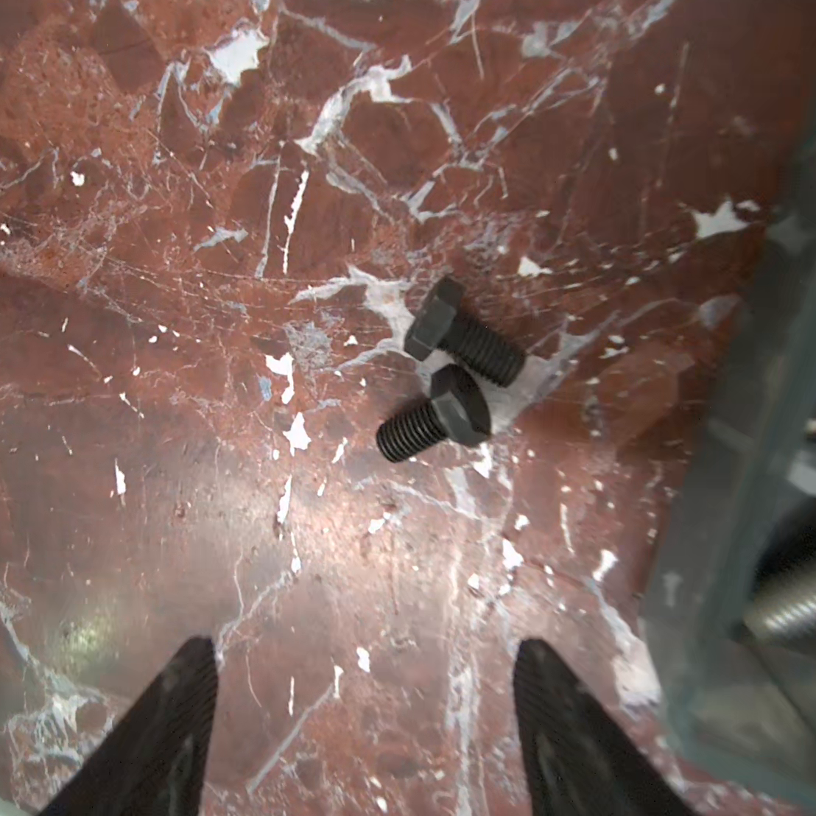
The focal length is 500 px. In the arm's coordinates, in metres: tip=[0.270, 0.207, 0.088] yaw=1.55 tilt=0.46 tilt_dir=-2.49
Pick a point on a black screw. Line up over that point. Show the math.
Black screw: at (448, 329)
Where the gripper would land: (432, 509)
Error right in the image: about 0.007 m
Error up in the image: about 0.058 m
Image right, in the arm's axes = (cos(yaw), sin(yaw)) = (cos(1.55), sin(1.55)) = (0.021, 1.000)
Image up, in the arm's axes = (-sin(yaw), cos(yaw)) = (-1.000, 0.021)
Move = error right * image right + error up * image up = 0.007 * (0.021, 1.000) + 0.058 * (-1.000, 0.021) = (-0.058, 0.008) m
New position = tip + move = (0.270, 0.207) + (-0.058, 0.008) = (0.212, 0.215) m
Distance to move = sqrt((-0.058)^2 + 0.008^2) = 0.059 m
Lined up before moving (within 0.02 m)? 0.059 >= 0.02, so no
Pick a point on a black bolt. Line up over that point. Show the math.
Black bolt: at (453, 415)
Where the gripper would land: (432, 509)
Error right in the image: about 0.009 m
Error up in the image: about 0.035 m
Image right, in the arm's axes = (cos(yaw), sin(yaw)) = (cos(1.55), sin(1.55)) = (0.021, 1.000)
Image up, in the arm's axes = (-sin(yaw), cos(yaw)) = (-1.000, 0.021)
Move = error right * image right + error up * image up = 0.009 * (0.021, 1.000) + 0.035 * (-1.000, 0.021) = (-0.035, 0.010) m
New position = tip + move = (0.270, 0.207) + (-0.035, 0.010) = (0.235, 0.217) m
Distance to move = sqrt((-0.035)^2 + 0.010^2) = 0.036 m
Lined up before moving (within 0.02 m)? 0.036 >= 0.02, so no
